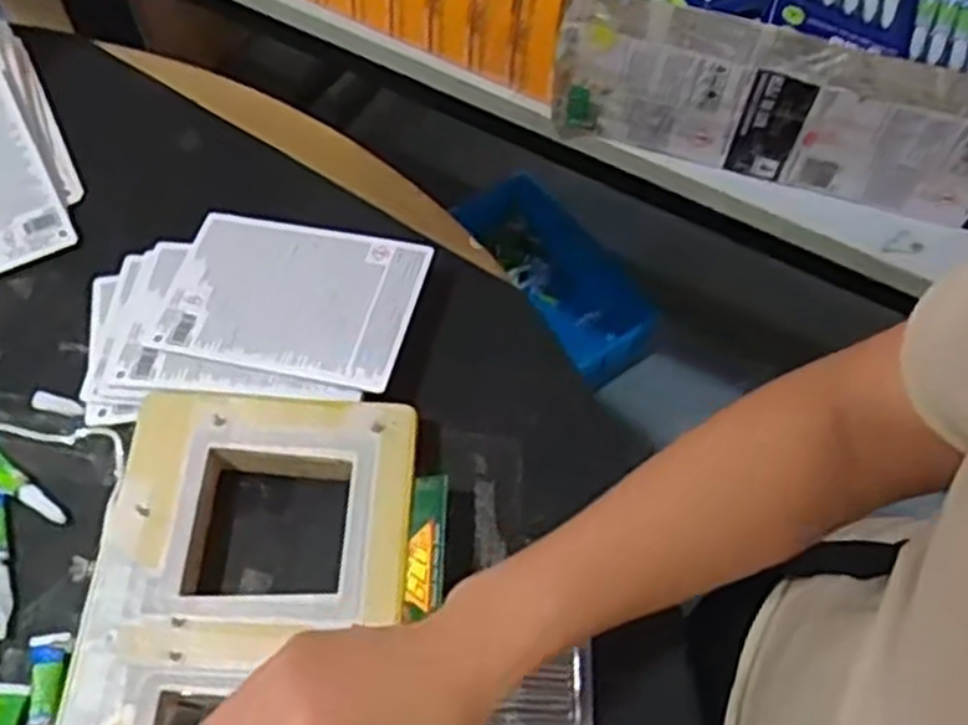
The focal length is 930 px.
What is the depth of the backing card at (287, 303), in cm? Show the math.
Edges: (174, 274), (410, 321)
True span: about 16.3 cm
Span in pixels = sqrt((410 - 174)^2 + (321 - 274)^2) = 241 px
Distance = focal length * true span / span in pixels = 930 * 16.3 / 241 = 62.9 cm
